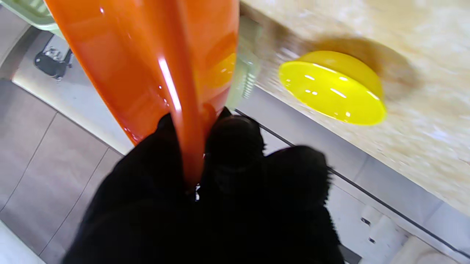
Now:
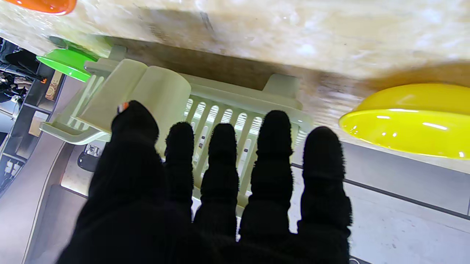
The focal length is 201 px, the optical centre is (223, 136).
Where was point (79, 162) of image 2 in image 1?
[36, 62]
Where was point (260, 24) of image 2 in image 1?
out of view
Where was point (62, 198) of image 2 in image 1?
[13, 94]
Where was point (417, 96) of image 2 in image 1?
[328, 57]
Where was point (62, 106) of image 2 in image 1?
out of view
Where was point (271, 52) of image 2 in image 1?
out of view
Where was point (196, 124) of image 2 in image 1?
hidden
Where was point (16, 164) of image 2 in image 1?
out of view
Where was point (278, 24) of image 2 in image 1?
out of view
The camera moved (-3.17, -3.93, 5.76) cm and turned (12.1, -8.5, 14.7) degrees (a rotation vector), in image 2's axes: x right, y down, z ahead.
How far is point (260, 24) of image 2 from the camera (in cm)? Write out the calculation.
Same point in image 1: out of view, so can't triangulate
Depth ≈ 19.2 cm
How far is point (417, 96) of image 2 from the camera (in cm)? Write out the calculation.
Same point in image 1: (328, 57)
Lens distortion: small
Without the rotation = (328, 57) rotated by (-12.1, 8.5, -14.7) degrees = (340, 71)
Shift in x = 340 − 417 = -77 px
Pixels from centre = 340 − 223 = 117 px
Depth = (focal length × move right − pixels from centre × move ahead) / shift = (201 × (-3.17) − 117 × 5.76) / (-77) = (-637.17 − 673.92) / (-77) = -1311.09 / (-77) = 17.0 cm
